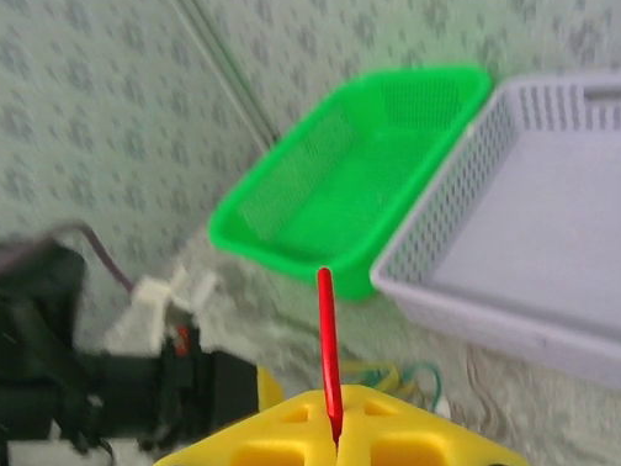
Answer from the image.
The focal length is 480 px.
From this vantage point, how far off is point <106, 297>? Looks like 0.800 m.
What's the range from the camera to point <275, 319>? Maybe 0.593 m.
how far away is point <68, 434> from the camera in this shot That's 0.292 m.
